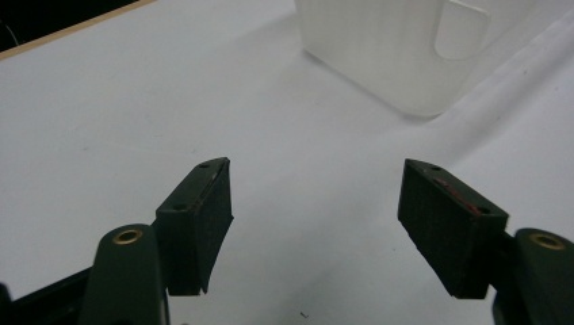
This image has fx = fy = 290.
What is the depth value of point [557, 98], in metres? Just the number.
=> 0.194
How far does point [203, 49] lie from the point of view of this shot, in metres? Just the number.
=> 0.268
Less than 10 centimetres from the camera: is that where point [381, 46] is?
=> no
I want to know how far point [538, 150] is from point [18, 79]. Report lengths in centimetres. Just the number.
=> 41.4
